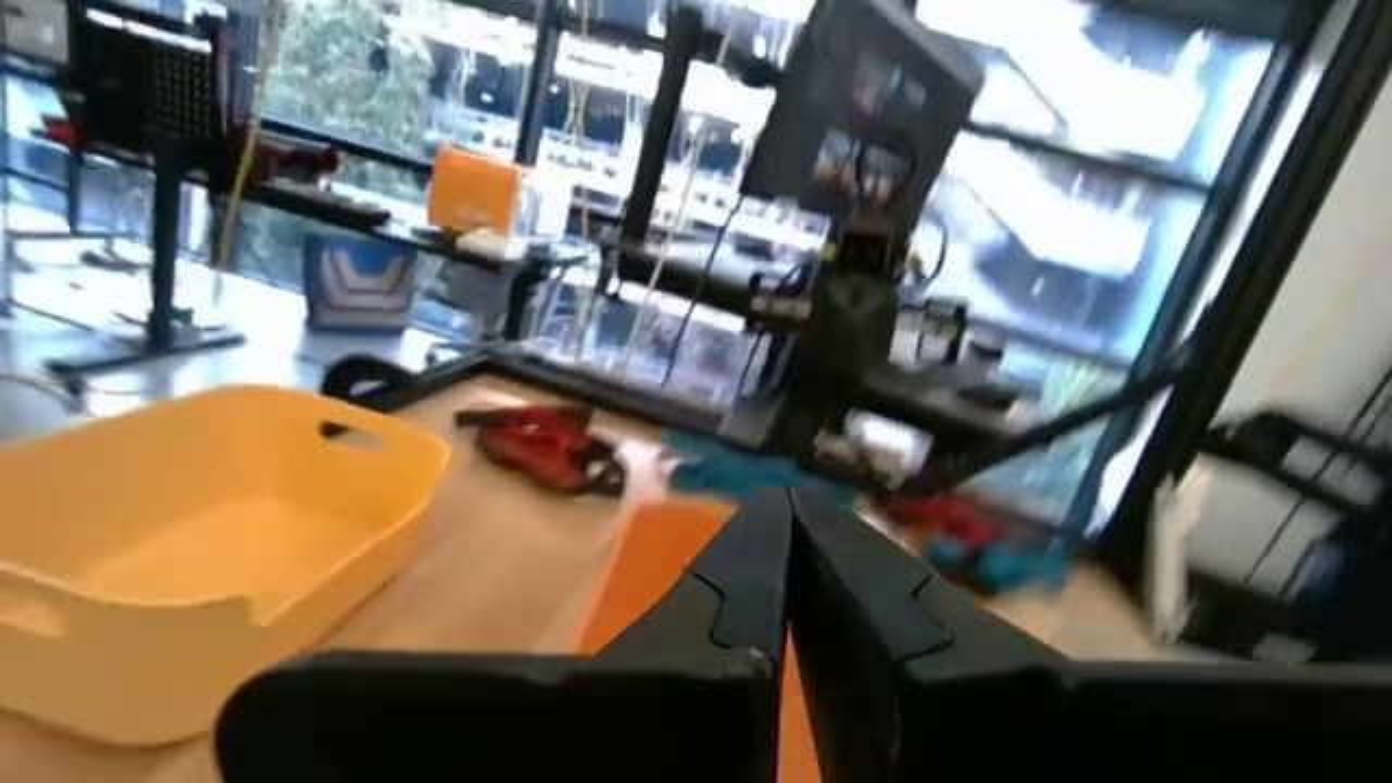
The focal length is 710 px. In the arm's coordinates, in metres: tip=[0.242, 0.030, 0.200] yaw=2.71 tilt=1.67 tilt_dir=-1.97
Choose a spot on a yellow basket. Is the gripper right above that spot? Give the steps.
Yellow basket: pixel (209, 525)
Where the gripper would land: below the image
Gap right in the image ~ -0.245 m
Gap up in the image ~ 0.270 m
Image right, in the arm's axes = (cos(yaw), sin(yaw)) = (cos(2.71), sin(2.71)) = (-0.908, 0.418)
Image up, in the arm's axes = (-sin(yaw), cos(yaw)) = (-0.418, -0.908)
Move = gap right * image right + gap up * image up = -0.245 * (-0.908, 0.418) + 0.270 * (-0.418, -0.908) = (0.110, -0.348) m
New position = tip + move = (0.242, 0.030) + (0.110, -0.348) = (0.352, -0.318) m
Length of the move = sqrt(0.110**2 + (-0.348)**2) = 0.365 m
Lined up (within 0.02 m)? 0.365 >= 0.02, so no
